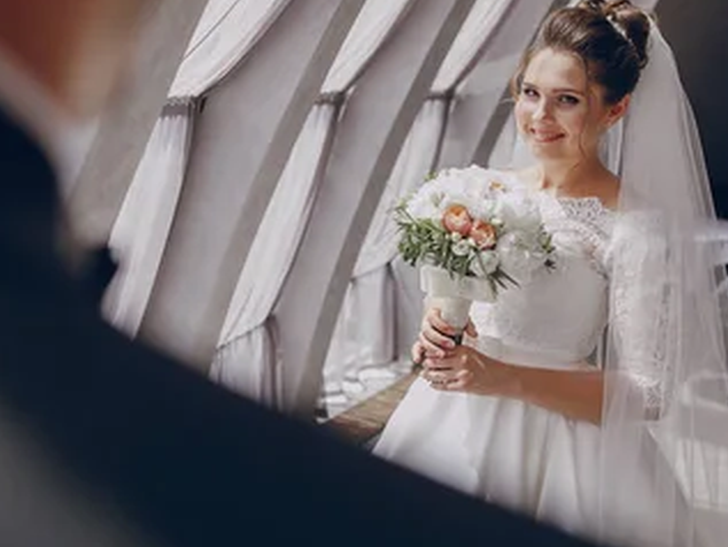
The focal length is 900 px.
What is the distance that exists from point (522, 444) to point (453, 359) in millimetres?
313

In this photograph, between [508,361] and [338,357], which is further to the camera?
[338,357]

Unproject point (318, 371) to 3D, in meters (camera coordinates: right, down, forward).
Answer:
(-0.24, 0.50, 4.66)

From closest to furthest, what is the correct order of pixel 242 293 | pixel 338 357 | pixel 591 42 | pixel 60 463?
pixel 60 463 < pixel 591 42 < pixel 242 293 < pixel 338 357

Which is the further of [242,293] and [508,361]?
[242,293]

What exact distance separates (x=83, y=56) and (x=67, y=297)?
0.75m

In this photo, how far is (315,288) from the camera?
4.63m

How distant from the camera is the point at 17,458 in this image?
34 centimetres

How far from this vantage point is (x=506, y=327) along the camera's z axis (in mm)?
2198

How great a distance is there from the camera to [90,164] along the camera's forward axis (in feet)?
7.51

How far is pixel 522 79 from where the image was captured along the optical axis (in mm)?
2162

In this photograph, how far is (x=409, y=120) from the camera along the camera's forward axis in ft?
15.9

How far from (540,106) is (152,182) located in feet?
5.69

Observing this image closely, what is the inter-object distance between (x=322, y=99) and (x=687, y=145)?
2.75m

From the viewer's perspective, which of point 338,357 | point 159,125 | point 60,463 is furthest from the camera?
point 338,357

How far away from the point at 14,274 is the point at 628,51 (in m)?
1.96

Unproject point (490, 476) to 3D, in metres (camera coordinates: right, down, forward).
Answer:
(0.28, 0.47, 2.12)

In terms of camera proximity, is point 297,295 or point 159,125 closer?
point 159,125

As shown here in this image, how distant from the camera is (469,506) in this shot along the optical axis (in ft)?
1.37

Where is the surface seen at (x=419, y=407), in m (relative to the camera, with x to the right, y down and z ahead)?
(0.13, 0.33, 2.24)

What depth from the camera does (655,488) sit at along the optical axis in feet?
6.91

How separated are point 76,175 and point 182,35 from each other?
0.51m

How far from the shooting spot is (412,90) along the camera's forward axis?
4768 millimetres
